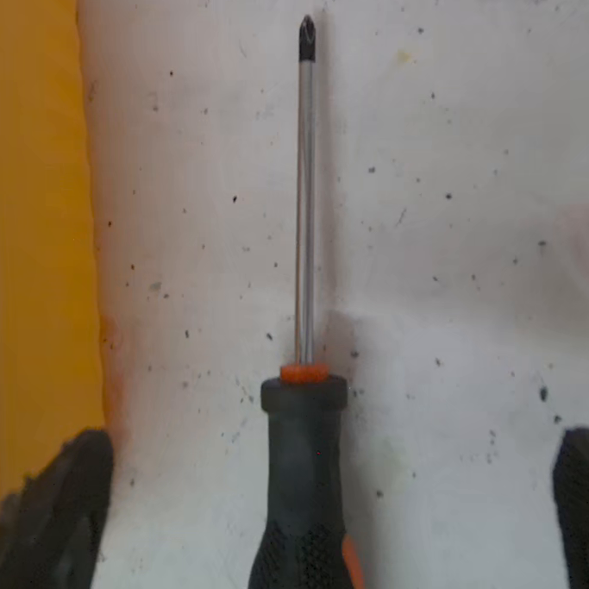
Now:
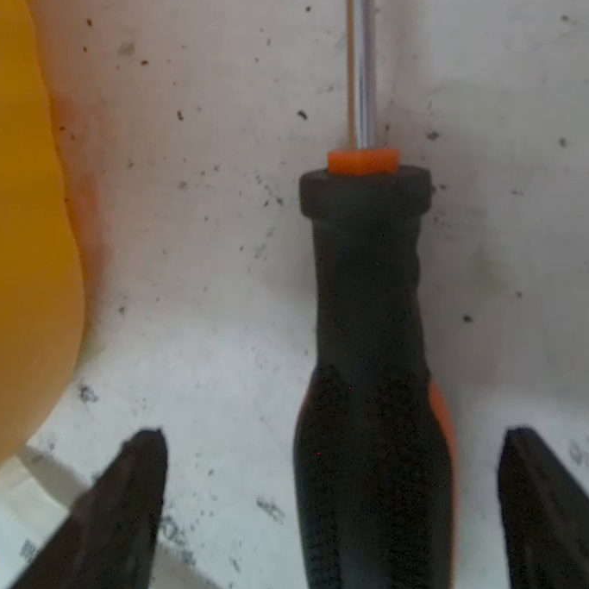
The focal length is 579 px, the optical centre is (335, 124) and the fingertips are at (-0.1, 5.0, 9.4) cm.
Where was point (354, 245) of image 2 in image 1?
[292, 431]
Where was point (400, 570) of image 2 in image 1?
out of view
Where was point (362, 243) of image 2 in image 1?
[297, 429]
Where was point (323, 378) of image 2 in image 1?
[270, 533]
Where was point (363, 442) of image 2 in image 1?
[292, 579]
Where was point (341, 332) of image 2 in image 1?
[283, 500]
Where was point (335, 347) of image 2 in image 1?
[278, 510]
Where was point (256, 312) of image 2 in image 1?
[230, 486]
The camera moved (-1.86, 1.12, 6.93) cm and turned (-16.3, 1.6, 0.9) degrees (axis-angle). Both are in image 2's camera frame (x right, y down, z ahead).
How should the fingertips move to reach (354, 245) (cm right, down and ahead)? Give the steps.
Same point in image 1: (292, 431)
Lens distortion: small
Without the rotation = (292, 431) rotated by (16.3, -1.6, -0.9) degrees = (284, 244)
Parallax in x = 284 - 354 = -70 px
Pixels from centre = 284 - 335 = -51 px
Depth = (focal length * move right - pixels from centre * move ahead) / parallax = (579 * (-1.86) - (-51) * 6.93) / (-70) = (-1076.94 - (-353.43)) / (-70) = -723.51 / (-70) = 10.3 cm
Right of the camera: about 0.3 cm
Down from the camera: about 2.0 cm
From the fingertips = (right, down, depth) - fingertips = (0.3, 2.0, 10.3) - (-0.1, 5.0, 9.4) = (0.4, -3.0, 0.9) cm
Between the fingers? no
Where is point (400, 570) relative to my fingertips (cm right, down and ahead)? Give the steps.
Same point in image 1: out of view, so can't triangulate
Depth by eye: about 9.5 cm
Right of the camera: about 1.1 cm
Down from the camera: about 6.9 cm
From the fingertips = (right, down, depth) - fingertips = (1.1, 6.9, 9.5) - (-0.1, 5.0, 9.4) = (1.2, 1.9, 0.1) cm
Between the fingers? maybe
